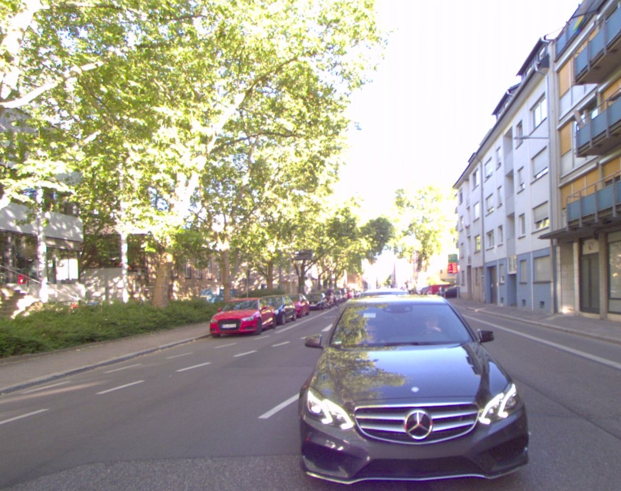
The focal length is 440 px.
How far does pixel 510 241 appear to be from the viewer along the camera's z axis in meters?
27.8

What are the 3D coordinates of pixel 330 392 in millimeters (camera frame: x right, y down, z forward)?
(177, 1161, 3357)

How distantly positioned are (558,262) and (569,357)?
12.1 metres

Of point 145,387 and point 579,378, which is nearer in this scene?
point 579,378

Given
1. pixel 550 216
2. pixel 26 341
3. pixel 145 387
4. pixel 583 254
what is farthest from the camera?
pixel 550 216

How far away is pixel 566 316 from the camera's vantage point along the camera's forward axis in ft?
60.9

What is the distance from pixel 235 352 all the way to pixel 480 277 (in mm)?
29561

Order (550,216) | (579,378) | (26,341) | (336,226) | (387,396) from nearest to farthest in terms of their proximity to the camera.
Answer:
(387,396) → (579,378) → (26,341) → (550,216) → (336,226)

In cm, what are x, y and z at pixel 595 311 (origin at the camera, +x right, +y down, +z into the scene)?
(1165, 264, 1611)

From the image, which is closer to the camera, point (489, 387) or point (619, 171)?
point (489, 387)

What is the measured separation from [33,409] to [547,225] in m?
22.5

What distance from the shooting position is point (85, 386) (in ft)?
30.1

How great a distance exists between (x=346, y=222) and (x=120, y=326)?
27605 mm

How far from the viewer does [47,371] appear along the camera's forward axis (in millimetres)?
10774

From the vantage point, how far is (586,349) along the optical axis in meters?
10.4

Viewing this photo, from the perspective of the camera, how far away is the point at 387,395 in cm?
314

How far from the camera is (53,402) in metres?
7.88

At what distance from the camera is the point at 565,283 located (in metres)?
19.1

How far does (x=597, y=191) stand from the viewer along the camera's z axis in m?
16.3

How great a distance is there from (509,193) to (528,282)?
7452 millimetres

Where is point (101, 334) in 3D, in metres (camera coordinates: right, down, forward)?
(-6.53, 2.94, 15.06)

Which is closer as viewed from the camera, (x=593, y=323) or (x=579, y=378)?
(x=579, y=378)

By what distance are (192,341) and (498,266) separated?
23.0m
